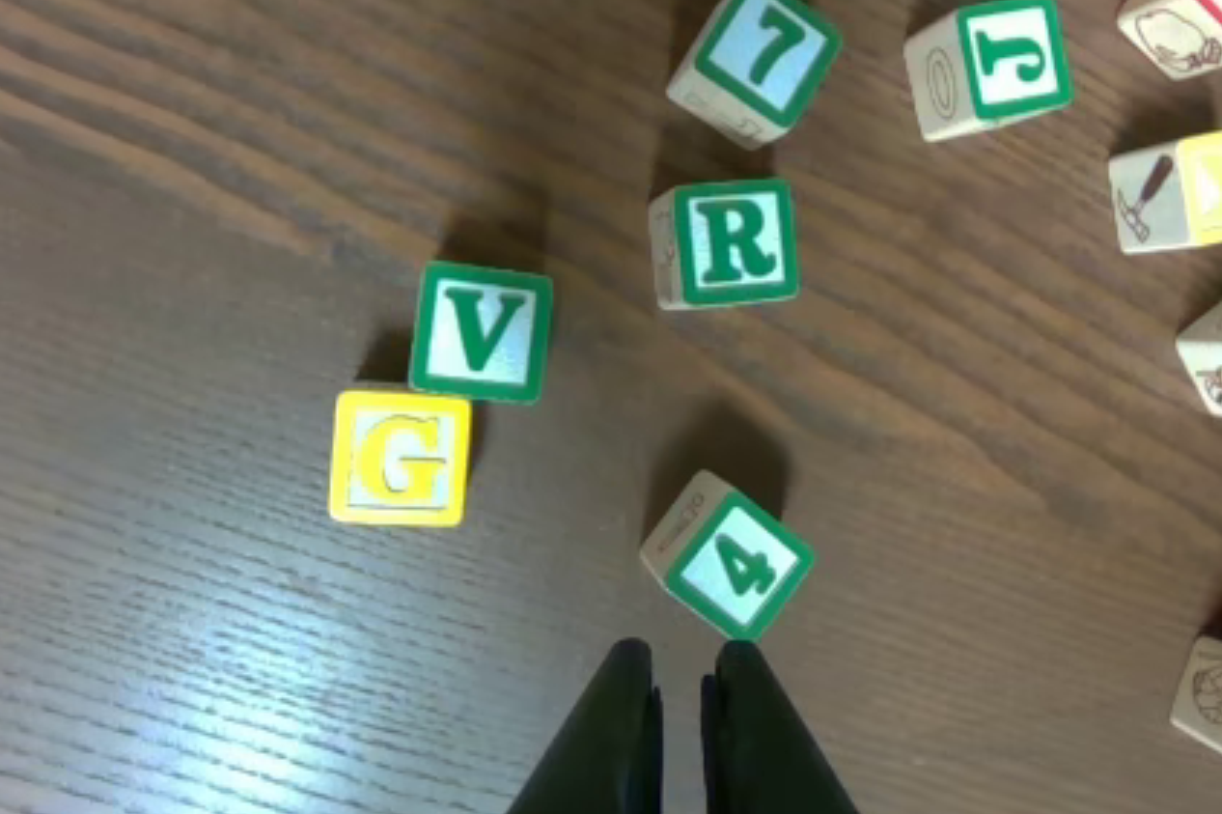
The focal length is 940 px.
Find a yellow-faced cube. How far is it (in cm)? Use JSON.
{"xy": [401, 433], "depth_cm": 21.6}
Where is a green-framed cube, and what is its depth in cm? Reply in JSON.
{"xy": [485, 305], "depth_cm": 21.9}
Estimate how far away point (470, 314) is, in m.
0.219
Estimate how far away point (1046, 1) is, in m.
0.249
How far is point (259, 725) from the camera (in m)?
0.242
